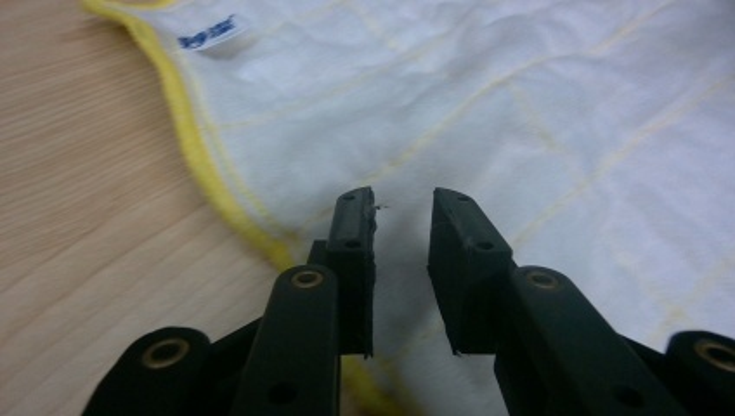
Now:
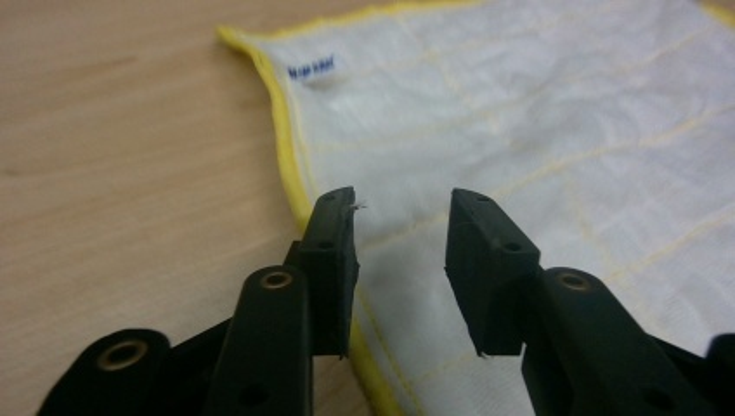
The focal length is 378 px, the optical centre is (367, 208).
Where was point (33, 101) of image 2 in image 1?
out of view
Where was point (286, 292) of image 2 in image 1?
on the gripper
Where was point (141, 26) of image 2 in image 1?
out of view
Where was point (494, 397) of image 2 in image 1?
hidden
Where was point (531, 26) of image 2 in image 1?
out of view
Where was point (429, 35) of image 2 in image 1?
out of view
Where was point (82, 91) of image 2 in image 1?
out of view
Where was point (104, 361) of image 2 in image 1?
on the gripper
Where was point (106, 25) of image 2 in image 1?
out of view
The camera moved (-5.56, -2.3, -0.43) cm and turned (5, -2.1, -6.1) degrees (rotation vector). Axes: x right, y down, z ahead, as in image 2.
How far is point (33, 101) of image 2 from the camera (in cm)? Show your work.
Same point in image 1: out of view, so can't triangulate
Depth ≈ 16.6 cm
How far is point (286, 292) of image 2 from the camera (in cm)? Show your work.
Same point in image 1: it moves with the camera, so can't triangulate
Depth ≈ 6.9 cm
